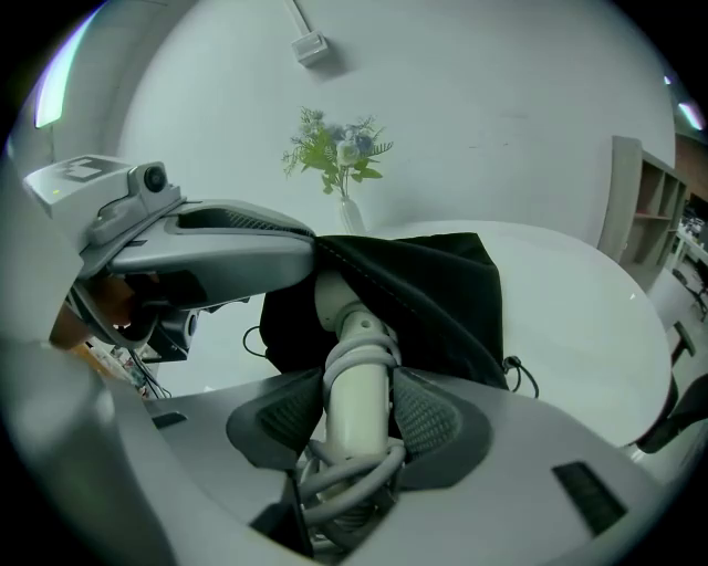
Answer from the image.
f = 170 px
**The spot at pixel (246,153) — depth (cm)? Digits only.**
43.0

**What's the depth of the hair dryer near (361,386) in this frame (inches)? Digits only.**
3.6

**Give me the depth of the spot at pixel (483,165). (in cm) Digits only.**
35.2

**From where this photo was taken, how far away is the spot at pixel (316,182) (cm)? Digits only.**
47.8

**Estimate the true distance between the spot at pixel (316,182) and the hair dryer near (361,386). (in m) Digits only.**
0.561

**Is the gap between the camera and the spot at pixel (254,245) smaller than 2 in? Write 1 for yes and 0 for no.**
0

